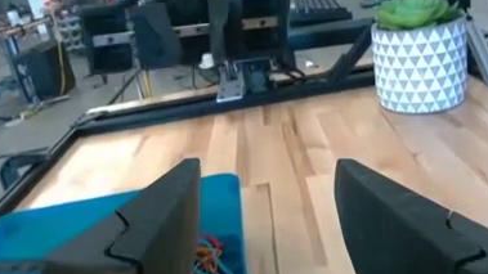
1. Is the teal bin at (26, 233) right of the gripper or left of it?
left
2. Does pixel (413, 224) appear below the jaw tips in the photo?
yes
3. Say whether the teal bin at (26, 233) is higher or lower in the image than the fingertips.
lower
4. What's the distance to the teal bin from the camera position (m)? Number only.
0.438
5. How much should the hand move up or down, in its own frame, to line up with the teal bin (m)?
down: 0.223
